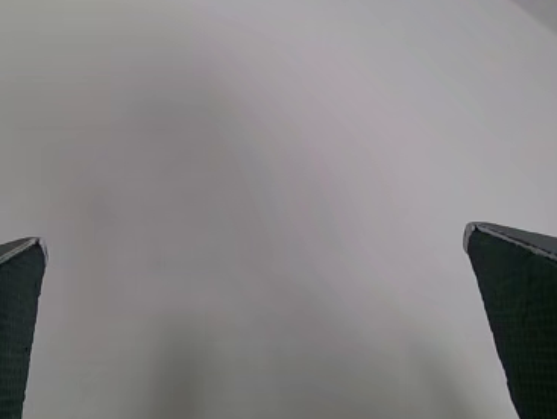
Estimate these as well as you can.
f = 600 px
Seen from the camera, which is farther off, the spot at pixel (151, 346) or the spot at pixel (512, 293)?
A: the spot at pixel (151, 346)
B: the spot at pixel (512, 293)
Answer: A: the spot at pixel (151, 346)
Seen from the camera, which is farther off, the spot at pixel (17, 327) or the spot at pixel (387, 403)?
A: the spot at pixel (387, 403)
B: the spot at pixel (17, 327)
Answer: A: the spot at pixel (387, 403)
Seen from the camera, which is farther off, the spot at pixel (501, 231) or the spot at pixel (181, 396)?
A: the spot at pixel (181, 396)
B: the spot at pixel (501, 231)
Answer: A: the spot at pixel (181, 396)
If I'm looking through this camera, how far away is the spot at pixel (531, 365)?
A: 5 centimeters
B: 9 centimeters
Answer: B: 9 centimeters
Distance, the spot at pixel (512, 293) to the spot at pixel (151, 346)?
A: 5 centimeters
B: 7 centimeters
C: 11 centimeters
D: 17 centimeters
Answer: C: 11 centimeters
